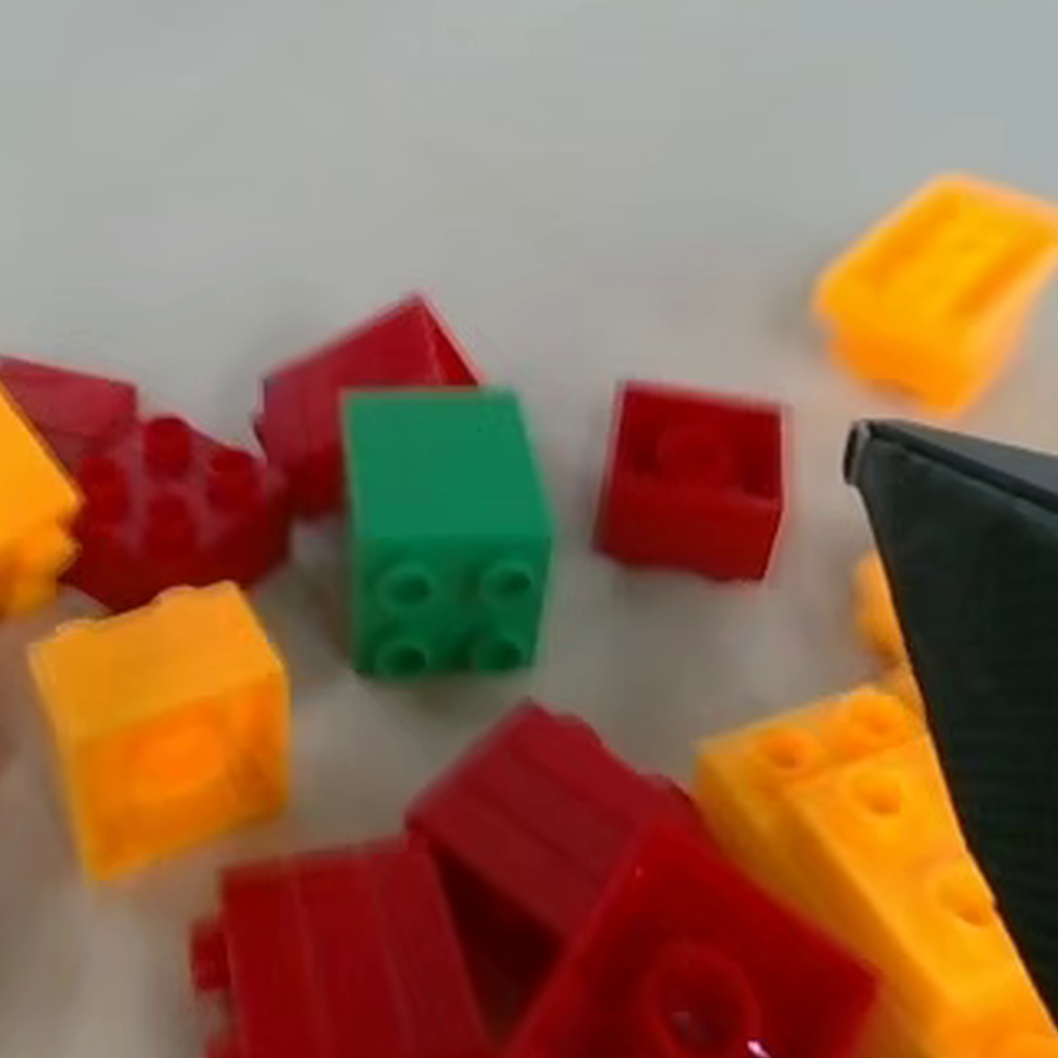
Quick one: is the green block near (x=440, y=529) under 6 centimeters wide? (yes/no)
yes
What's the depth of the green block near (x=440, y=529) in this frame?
204 millimeters
